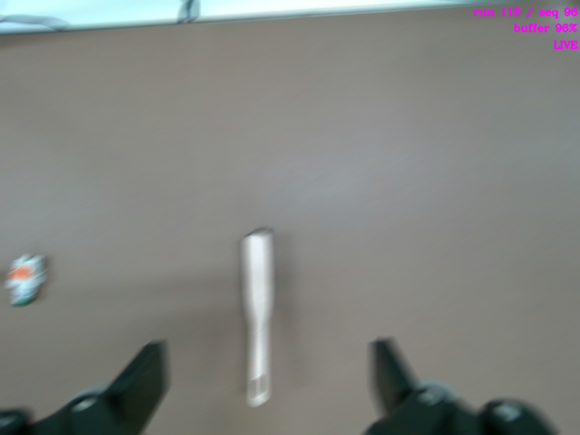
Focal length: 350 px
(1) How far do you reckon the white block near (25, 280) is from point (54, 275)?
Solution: 0.044 meters.
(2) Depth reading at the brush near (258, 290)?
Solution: 0.594 meters.
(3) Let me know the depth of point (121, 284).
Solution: 0.639 meters.
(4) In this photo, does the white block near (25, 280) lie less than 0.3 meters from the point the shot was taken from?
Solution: No.
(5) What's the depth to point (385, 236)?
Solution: 0.639 meters.
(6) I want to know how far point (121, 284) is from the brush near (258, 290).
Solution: 0.259 meters.
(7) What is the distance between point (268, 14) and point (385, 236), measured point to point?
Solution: 0.456 meters.
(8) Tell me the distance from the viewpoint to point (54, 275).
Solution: 0.639 meters.
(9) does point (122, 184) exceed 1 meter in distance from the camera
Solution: No.
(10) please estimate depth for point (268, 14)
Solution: 0.632 meters.
